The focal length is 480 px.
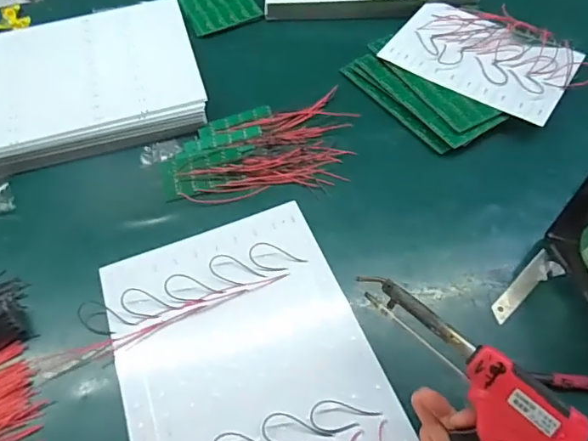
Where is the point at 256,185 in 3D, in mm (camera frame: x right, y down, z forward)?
(-46, -43, 575)

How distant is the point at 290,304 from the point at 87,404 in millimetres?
209

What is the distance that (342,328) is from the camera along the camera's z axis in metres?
0.485

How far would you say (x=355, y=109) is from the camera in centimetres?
64.0

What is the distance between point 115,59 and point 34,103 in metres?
0.122

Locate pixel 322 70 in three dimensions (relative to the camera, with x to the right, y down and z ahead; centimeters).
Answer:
(4.5, -24.1, 76.1)

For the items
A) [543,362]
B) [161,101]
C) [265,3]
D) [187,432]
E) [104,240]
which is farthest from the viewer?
[265,3]

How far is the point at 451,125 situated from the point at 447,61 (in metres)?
0.115

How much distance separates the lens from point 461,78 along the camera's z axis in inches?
25.07

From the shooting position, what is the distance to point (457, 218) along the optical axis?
0.543 m

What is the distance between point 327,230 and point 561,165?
0.282 m

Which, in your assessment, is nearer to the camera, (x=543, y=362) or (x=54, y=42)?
(x=543, y=362)

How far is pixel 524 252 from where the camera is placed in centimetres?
52.6

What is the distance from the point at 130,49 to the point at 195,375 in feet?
1.489

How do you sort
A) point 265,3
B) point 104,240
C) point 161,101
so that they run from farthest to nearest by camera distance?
1. point 265,3
2. point 161,101
3. point 104,240

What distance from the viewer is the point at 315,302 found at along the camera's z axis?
0.500 metres

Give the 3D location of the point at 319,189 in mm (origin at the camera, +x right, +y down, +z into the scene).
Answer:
(30, -39, 575)

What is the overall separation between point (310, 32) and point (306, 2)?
0.154 ft

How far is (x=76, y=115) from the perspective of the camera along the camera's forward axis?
596 mm

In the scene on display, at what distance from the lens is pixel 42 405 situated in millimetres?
449

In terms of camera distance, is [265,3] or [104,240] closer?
[104,240]

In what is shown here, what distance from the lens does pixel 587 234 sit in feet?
1.557
